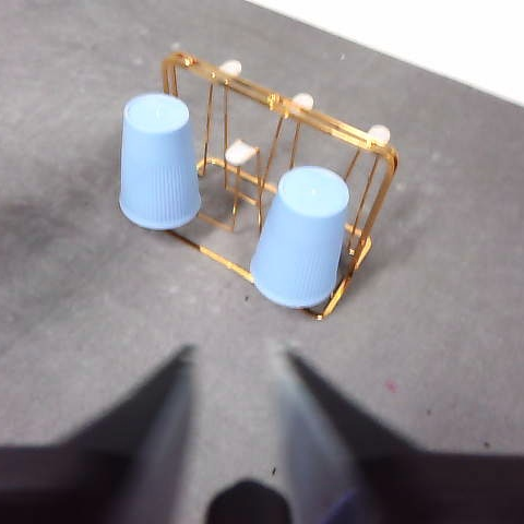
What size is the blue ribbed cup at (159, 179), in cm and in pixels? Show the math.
Physical size ≈ 12.1 cm
Edge pixels: (159, 94), (159, 228)
Size in the image = 228 - 94 = 134 px
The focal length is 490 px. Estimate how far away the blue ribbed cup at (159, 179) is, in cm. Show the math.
Depth = focal length · physical size / size in the image = 490 · 12.1 / 134 = 44.2 cm
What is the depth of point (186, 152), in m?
0.418
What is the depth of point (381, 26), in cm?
75.9
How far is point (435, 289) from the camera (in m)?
0.514
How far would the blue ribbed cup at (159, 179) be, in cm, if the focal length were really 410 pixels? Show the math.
Depth = focal length · physical size / size in the image = 410 · 12.1 / 134 = 37.0 cm
